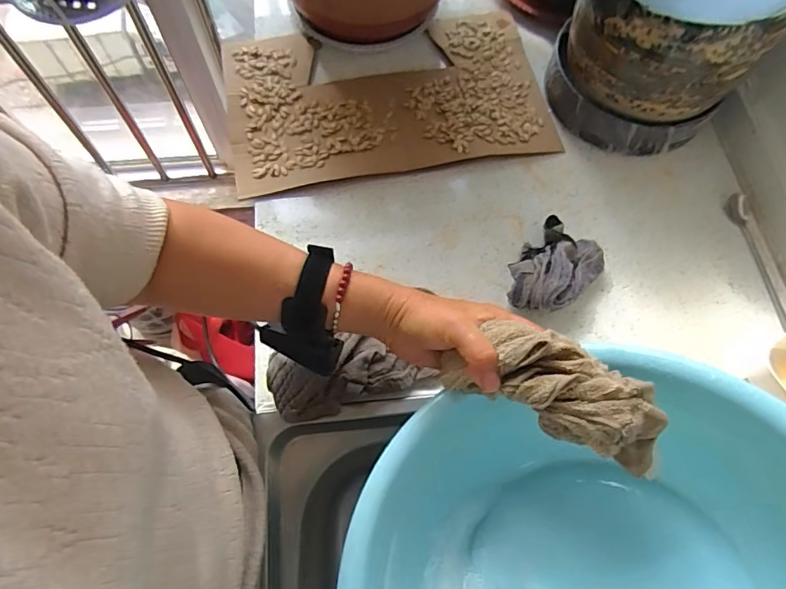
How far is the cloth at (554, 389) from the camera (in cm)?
35.7
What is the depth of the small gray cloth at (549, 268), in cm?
53.0
